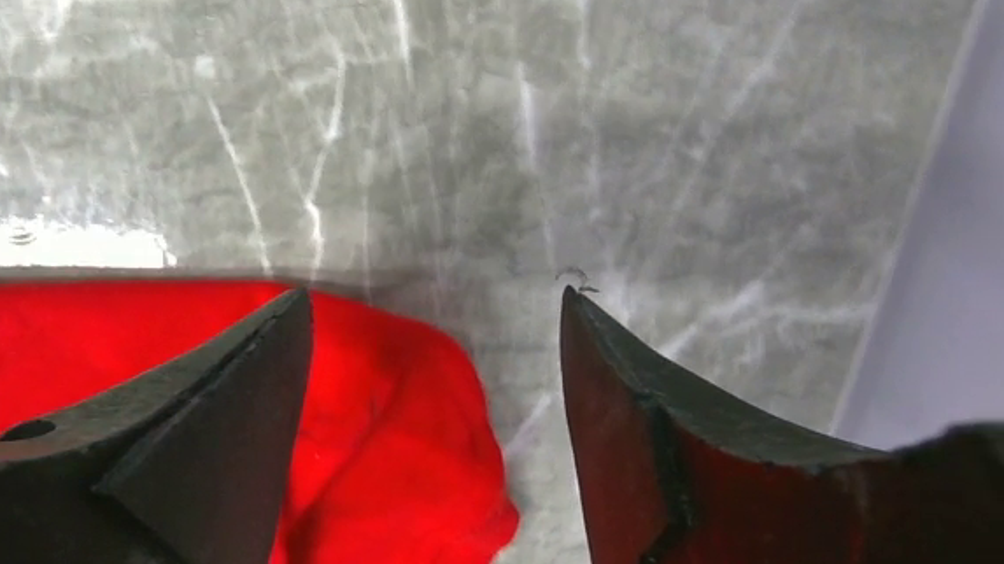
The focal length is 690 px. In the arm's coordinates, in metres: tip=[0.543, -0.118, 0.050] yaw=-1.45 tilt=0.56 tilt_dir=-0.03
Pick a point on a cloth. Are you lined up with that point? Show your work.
Cloth: at (398, 517)
Going straight down, the gripper lands at: (426, 251)
Gap right in the image ≈ -0.010 m
Gap up in the image ≈ -0.081 m
Image right, in the arm's axes = (cos(yaw), sin(yaw)) = (cos(-1.45), sin(-1.45)) = (0.121, -0.993)
Image up, in the arm's axes = (-sin(yaw), cos(yaw)) = (0.993, 0.121)
Move = gap right * image right + gap up * image up = -0.010 * (0.121, -0.993) + (-0.081) * (0.993, 0.121) = (-0.082, 0.000) m
Target = tip + move = (0.543, -0.118) + (-0.082, 0.000) = (0.461, -0.118) m
Distance to move = sqrt((-0.082)^2 + 0.000^2) = 0.082 m
Lined up (within 0.02 m)? 0.082 >= 0.02, so no
